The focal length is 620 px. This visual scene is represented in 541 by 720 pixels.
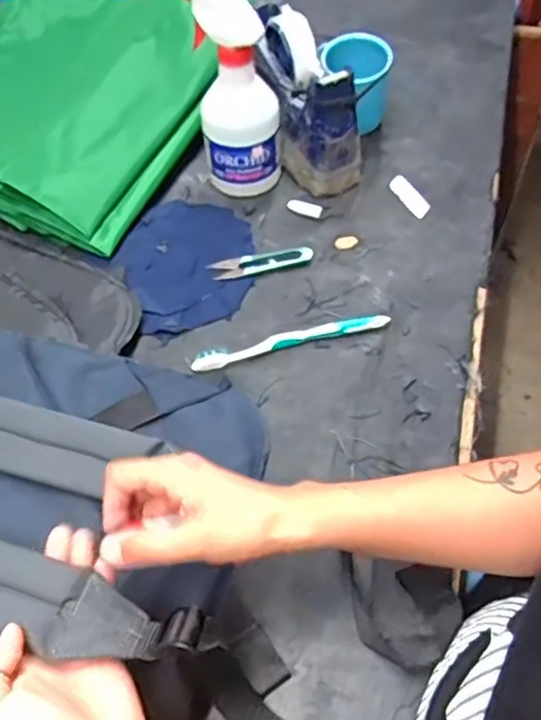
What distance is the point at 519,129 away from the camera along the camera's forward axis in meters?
1.392

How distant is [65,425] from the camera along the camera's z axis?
0.475 m

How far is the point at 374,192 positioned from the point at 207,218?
18.5cm

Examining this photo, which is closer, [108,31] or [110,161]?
[110,161]

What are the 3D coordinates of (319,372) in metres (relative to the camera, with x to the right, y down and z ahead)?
(0.042, 0.011, 0.547)

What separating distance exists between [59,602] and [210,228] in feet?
1.350

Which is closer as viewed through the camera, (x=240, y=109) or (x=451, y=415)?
(x=451, y=415)

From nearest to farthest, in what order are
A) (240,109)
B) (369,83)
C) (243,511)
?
(243,511), (240,109), (369,83)

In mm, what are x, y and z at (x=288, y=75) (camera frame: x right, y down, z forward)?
(18, -291, 656)

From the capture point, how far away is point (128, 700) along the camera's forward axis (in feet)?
1.083

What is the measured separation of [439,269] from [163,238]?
0.278m

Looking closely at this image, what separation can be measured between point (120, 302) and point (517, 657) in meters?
0.439

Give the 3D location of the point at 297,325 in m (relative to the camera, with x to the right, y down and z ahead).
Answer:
(0.025, -0.031, 0.581)

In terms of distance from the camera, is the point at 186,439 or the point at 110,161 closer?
the point at 186,439

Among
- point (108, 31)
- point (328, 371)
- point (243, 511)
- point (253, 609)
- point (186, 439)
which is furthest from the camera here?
point (108, 31)

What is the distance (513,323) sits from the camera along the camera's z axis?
154.9 centimetres

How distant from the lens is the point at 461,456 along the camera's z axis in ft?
1.632

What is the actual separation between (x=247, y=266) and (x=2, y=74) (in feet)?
1.404

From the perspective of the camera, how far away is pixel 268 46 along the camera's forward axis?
2.201 feet

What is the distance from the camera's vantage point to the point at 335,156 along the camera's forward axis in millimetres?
656

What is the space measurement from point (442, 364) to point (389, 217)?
0.193 meters

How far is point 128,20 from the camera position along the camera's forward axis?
0.774 metres

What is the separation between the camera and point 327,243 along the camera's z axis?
64.3 cm
